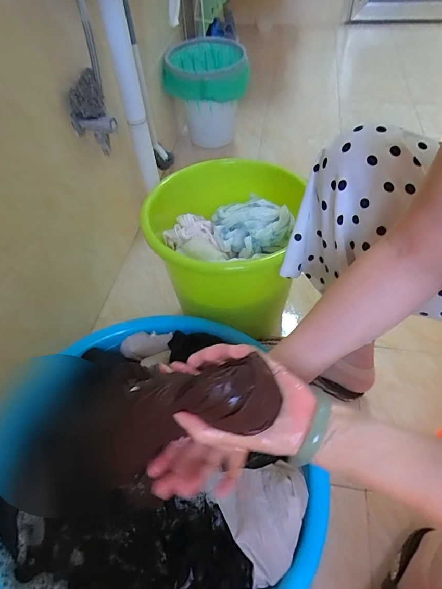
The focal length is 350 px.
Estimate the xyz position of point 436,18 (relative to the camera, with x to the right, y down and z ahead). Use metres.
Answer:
(1.188, -1.512, 1.971)

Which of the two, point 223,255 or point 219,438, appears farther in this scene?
point 223,255

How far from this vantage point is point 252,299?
64.2 cm

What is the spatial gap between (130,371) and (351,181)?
1.193 feet

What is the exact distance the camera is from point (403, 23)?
2.003m

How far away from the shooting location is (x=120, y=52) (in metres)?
0.920

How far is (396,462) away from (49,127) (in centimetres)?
71.9

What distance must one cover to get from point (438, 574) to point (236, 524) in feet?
0.903

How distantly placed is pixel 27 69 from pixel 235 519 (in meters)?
0.882

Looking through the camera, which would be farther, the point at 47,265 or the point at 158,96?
the point at 158,96

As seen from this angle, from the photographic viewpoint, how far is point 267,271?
0.565m

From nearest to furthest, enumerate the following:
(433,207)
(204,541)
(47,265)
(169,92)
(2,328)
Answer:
1. (433,207)
2. (204,541)
3. (2,328)
4. (47,265)
5. (169,92)

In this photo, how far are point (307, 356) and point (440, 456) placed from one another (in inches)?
6.15

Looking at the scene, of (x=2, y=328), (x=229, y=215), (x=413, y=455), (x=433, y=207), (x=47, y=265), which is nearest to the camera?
(x=413, y=455)

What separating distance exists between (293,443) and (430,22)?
2.583 metres

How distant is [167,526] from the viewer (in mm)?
452

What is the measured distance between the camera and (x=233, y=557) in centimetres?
41.2

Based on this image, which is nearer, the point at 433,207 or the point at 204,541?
the point at 433,207

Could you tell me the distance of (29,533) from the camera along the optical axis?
0.460 m

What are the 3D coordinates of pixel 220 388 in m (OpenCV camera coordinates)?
(0.000, 0.077, 0.282)

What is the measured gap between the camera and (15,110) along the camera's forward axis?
0.559m

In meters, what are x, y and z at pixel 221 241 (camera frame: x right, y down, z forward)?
(0.002, -0.106, 0.704)

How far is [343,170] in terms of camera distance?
0.424 meters
